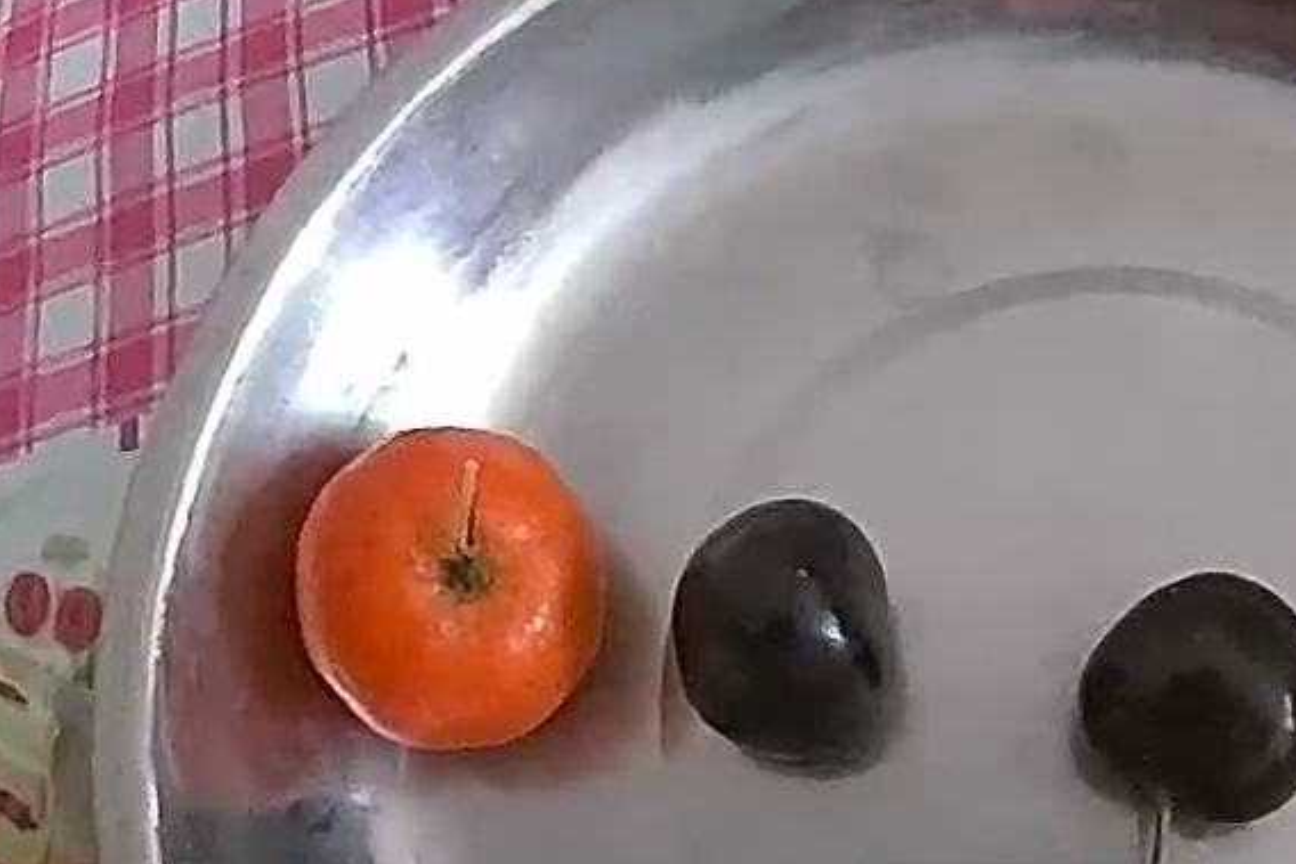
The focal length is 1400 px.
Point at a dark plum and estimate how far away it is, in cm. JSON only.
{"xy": [781, 602], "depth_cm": 15.0}
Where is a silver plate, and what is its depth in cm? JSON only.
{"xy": [1110, 190], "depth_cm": 18.6}
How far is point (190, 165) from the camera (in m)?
0.207
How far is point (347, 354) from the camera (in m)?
0.168
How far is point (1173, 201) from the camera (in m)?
0.185
